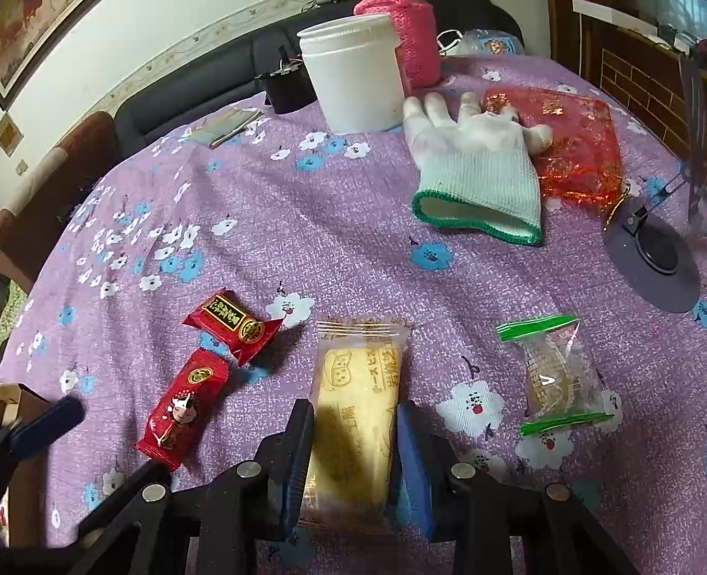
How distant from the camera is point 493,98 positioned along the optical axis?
0.243m

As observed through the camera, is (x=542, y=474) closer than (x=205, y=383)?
Yes

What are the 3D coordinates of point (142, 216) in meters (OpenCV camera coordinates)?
(-0.237, -0.088, 0.301)

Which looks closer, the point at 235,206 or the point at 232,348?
the point at 232,348

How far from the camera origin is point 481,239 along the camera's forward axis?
6.56 inches

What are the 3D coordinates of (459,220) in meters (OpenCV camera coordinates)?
(0.057, -0.038, 0.167)

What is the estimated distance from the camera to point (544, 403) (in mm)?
98

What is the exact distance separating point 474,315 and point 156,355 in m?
0.186

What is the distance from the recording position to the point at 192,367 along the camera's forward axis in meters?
0.150

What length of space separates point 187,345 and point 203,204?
0.144m

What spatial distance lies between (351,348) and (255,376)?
0.052 metres

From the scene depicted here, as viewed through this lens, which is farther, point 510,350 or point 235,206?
point 235,206

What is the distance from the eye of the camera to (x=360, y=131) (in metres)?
0.257

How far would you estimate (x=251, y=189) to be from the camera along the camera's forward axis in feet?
0.815

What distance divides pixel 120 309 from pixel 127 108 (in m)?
1.579

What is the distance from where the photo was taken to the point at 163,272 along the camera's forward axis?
8.51 inches

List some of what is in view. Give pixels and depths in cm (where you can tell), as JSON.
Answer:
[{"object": "red mesh pouch", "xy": [576, 143]}, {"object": "white jar", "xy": [352, 80], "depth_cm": 22.1}, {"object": "pink sleeved bottle", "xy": [409, 33]}, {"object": "grey round stand", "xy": [660, 263]}, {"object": "white glove", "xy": [477, 174], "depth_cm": 16.5}, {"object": "long red snack packet", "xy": [185, 404], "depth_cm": 13.3}]

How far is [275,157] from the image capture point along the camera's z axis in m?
0.277
